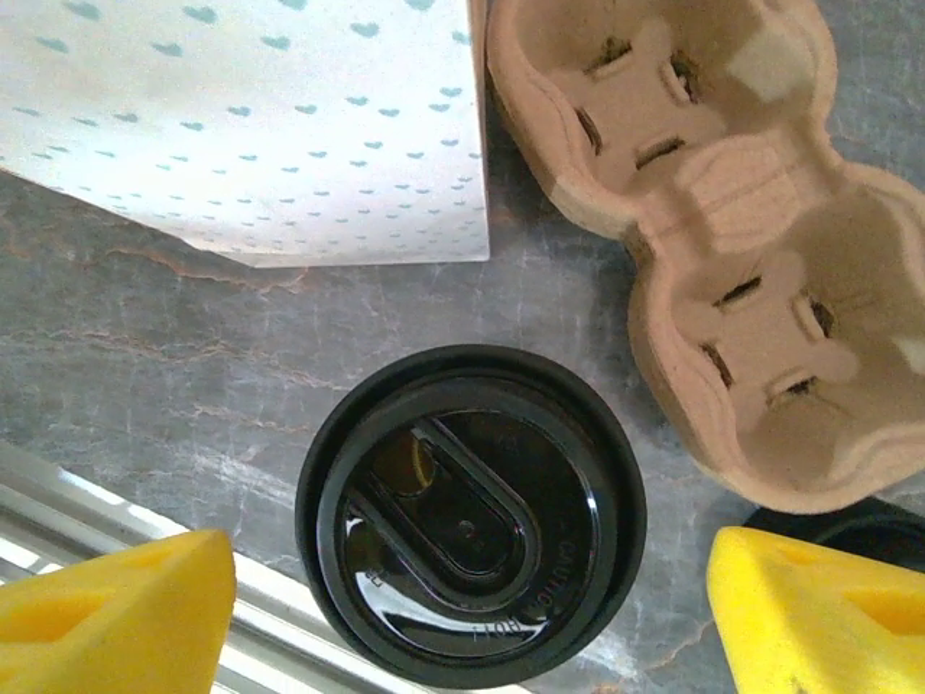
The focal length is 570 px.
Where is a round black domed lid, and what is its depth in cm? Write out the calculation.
Location: (470, 502)
Opposite edges: (305, 563), (638, 470)
Apparent size = √((638 − 305)² + (563 − 470)²) = 346 px
Physical size ≈ 8.5 cm
Depth = focal length × physical size ÷ apparent size = 570 × 8.5 ÷ 346 = 14.0 cm
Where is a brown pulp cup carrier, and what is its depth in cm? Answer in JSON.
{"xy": [667, 119], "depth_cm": 22.6}
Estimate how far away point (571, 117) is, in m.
0.19
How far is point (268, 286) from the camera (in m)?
0.26
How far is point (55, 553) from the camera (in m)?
0.27
